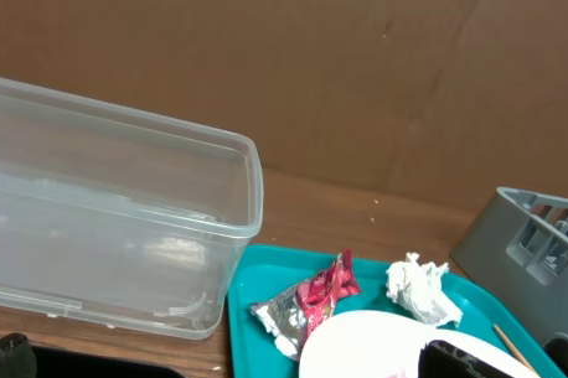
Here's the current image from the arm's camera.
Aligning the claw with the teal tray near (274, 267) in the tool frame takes 5cm to the right and 15cm down.
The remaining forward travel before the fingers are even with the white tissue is 23cm.
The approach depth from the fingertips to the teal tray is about 27cm.
